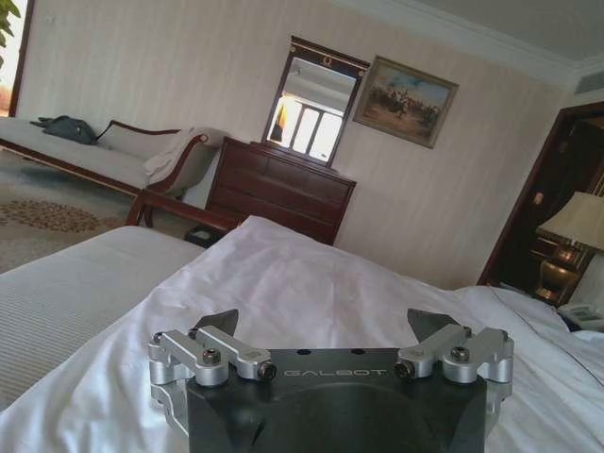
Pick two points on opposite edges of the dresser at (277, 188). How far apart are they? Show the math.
Actual span ≈ 115.7 cm
Opposite edges: (216, 170), (346, 209)
Span in pixels = √((346 - 216)² + (209 - 170)²) = 136 px
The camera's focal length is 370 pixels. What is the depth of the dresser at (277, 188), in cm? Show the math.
Distance = focal length × actual span / span in pixels = 370 × 115.7 / 136 = 314.8 cm
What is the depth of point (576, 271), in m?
2.365
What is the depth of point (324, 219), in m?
3.229
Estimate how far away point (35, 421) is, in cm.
41.2
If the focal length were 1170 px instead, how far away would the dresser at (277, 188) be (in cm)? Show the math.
Distance = focal length × actual span / span in pixels = 1170 × 115.7 / 136 = 995.4 cm
